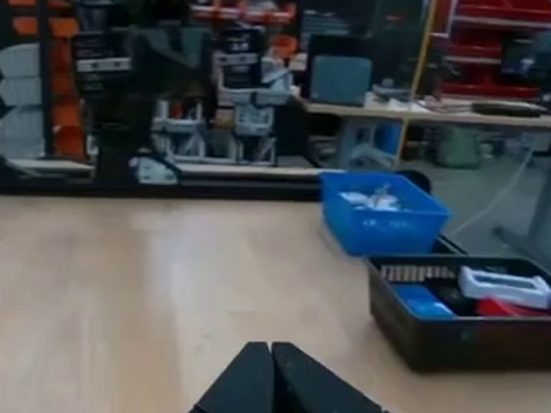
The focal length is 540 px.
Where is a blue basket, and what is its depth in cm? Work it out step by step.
Location: (380, 210)
Edges: (323, 213), (448, 213)
Apparent span = 448 - 323 = 125 px
Actual span ≈ 14.3 cm
Depth = focal length · actual span / apparent span = 540 · 14.3 / 125 = 61.8 cm
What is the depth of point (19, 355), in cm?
39.4
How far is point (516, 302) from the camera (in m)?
0.428
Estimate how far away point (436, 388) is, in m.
0.390
